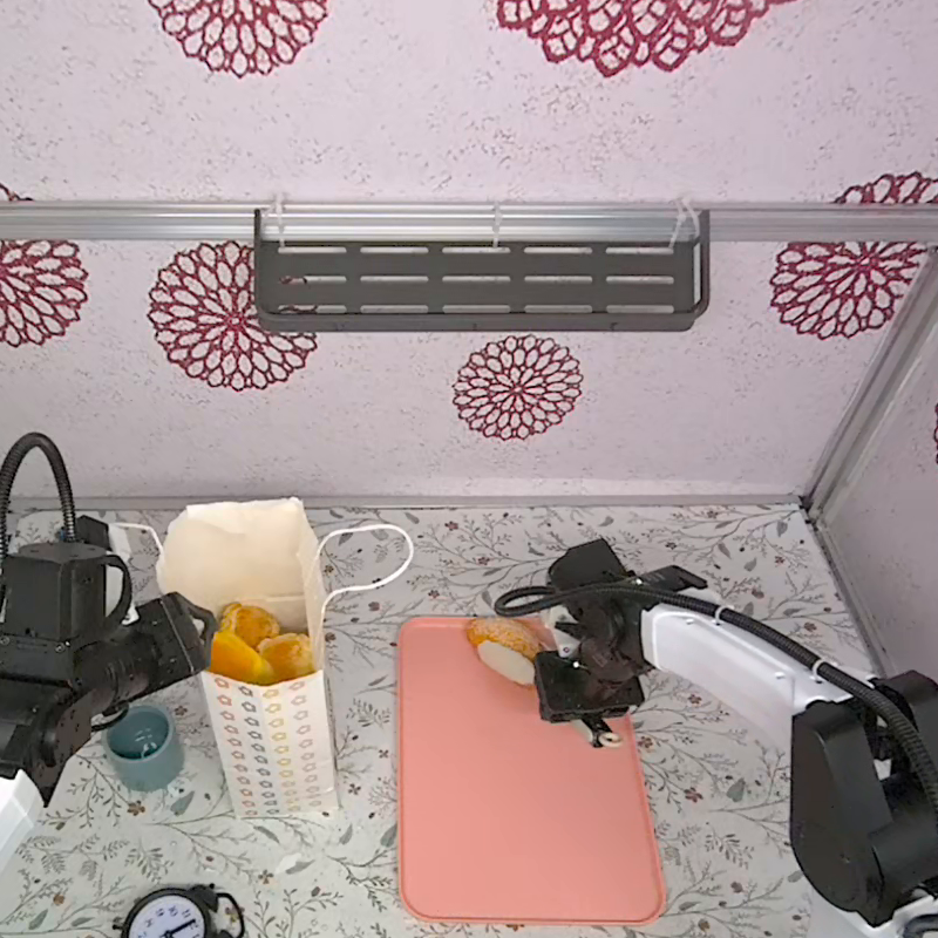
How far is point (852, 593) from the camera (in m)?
1.20
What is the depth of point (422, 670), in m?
1.06
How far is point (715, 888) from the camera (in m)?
0.89
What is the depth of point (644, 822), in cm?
92.7
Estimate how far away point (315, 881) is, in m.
0.89
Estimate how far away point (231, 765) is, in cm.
84.9
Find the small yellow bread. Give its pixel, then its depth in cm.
(290, 656), 88.7 cm
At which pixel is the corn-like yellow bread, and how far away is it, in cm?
(251, 623), 96.0 cm
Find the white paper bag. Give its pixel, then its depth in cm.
(218, 555), 90.4 cm
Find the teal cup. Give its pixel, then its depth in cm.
(147, 755), 90.6 cm
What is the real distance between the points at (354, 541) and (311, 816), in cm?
40.4
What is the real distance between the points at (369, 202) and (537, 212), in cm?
18.1
